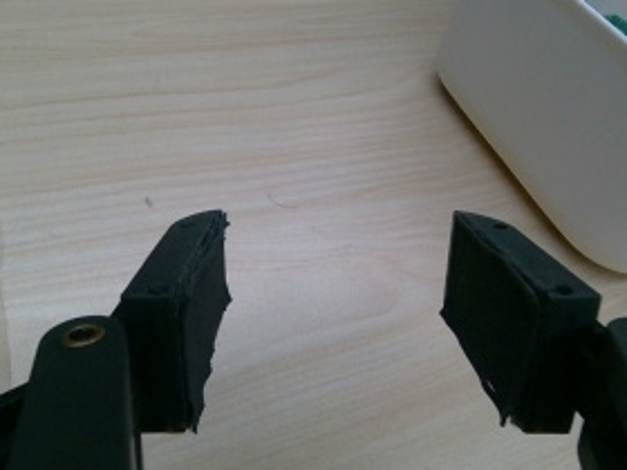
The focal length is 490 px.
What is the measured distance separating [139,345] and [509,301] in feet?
0.20

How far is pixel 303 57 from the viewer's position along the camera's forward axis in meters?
0.28

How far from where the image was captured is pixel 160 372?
0.07 meters

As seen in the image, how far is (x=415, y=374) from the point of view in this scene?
180mm

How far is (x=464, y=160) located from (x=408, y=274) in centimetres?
8.1

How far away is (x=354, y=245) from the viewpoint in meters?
0.21

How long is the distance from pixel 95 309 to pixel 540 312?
14.9 centimetres

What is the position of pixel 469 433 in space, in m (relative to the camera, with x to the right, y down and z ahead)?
(0.054, 0.069, 0.172)

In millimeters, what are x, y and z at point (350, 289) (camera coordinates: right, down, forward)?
(15, 22, 195)

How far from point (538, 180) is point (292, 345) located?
0.14 meters

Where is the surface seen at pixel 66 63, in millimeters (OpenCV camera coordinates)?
(-125, -87, 239)

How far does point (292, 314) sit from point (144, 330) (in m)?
0.11

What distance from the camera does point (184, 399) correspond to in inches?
3.02

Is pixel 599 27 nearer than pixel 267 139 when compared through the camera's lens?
Yes

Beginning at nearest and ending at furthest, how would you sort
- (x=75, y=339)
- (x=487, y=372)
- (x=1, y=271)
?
(x=75, y=339) < (x=487, y=372) < (x=1, y=271)

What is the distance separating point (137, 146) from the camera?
0.711 ft

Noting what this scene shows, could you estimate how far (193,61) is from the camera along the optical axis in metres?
0.26

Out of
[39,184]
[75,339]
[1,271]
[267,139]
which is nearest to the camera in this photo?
[75,339]

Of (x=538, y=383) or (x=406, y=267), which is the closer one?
(x=538, y=383)

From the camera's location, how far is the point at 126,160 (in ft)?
0.69

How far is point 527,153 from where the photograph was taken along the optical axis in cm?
22.4

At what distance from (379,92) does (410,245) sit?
0.329 ft

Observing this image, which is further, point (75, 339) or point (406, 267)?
point (406, 267)
